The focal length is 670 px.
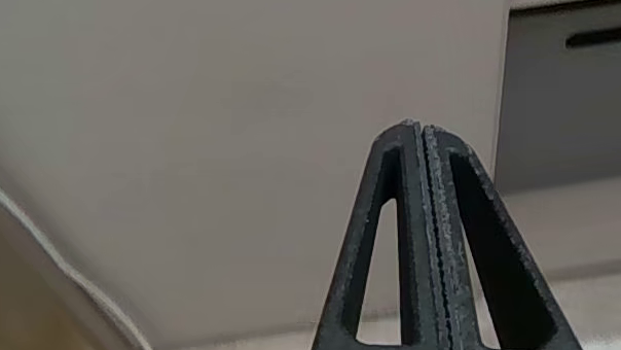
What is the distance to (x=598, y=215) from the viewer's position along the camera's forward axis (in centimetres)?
82.3

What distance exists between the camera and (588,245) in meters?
0.80

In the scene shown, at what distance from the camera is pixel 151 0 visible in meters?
0.40

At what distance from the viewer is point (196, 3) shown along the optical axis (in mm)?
409

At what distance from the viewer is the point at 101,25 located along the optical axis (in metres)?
0.41

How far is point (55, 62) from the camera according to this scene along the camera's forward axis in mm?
425

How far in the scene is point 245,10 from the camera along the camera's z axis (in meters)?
0.42

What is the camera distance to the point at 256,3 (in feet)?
1.36
